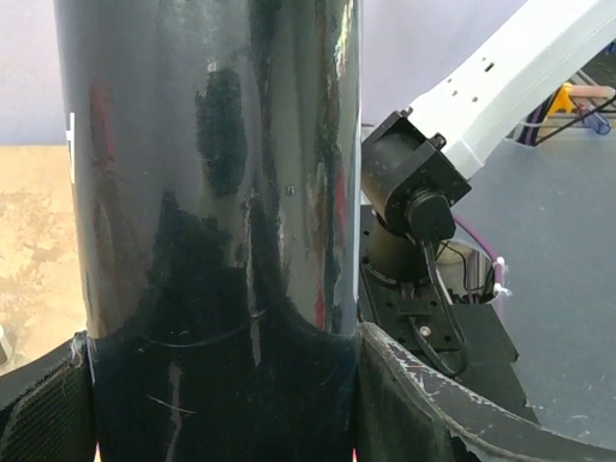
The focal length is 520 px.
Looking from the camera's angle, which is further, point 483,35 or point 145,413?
point 483,35

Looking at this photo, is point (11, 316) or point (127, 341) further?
point (11, 316)

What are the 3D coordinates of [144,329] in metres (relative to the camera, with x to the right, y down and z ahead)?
(-0.031, 0.019, 0.095)

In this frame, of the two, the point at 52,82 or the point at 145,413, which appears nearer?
the point at 145,413

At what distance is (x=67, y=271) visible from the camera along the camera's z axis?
472mm

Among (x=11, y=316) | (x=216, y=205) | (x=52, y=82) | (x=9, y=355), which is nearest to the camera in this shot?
(x=216, y=205)

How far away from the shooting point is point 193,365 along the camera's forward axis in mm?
95

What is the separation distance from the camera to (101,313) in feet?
0.33

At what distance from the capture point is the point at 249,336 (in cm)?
9.6

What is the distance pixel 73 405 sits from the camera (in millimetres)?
108

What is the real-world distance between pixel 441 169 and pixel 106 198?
336 mm

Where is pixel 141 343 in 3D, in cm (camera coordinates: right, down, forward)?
(-3.2, 2.2, 9.6)

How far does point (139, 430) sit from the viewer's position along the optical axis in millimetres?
102

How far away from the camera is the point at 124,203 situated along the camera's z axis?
90 millimetres

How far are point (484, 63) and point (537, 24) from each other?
4.2cm

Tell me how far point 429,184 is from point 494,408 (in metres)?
0.32

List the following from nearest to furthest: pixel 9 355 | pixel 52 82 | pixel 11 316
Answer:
pixel 9 355 < pixel 11 316 < pixel 52 82

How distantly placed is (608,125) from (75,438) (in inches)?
33.46

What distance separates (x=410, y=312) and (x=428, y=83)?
0.38 metres

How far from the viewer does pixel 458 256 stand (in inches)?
20.59

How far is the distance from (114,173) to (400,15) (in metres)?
0.63

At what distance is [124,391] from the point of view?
101 mm

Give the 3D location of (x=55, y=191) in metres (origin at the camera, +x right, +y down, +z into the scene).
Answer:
(-0.287, -0.045, 0.566)
